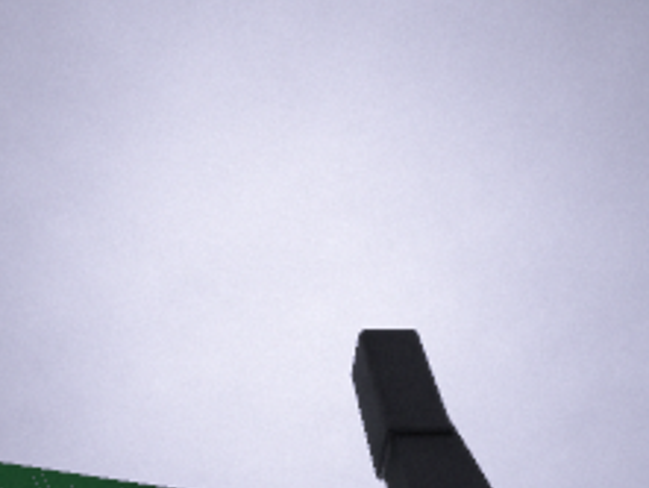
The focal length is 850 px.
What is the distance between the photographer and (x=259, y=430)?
332 millimetres

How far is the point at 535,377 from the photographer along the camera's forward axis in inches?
13.20

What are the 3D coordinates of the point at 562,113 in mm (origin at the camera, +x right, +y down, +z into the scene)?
(70, -39, 275)

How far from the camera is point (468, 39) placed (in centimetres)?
25.6

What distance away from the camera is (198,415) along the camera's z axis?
324 mm

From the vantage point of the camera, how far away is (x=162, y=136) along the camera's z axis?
257 mm

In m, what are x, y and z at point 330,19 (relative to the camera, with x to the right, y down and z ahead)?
(0.001, -0.064, 0.246)

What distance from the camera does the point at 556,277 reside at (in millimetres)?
310

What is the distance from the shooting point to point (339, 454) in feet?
1.13

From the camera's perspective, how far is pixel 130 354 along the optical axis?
0.991 ft

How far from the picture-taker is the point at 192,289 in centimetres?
29.0
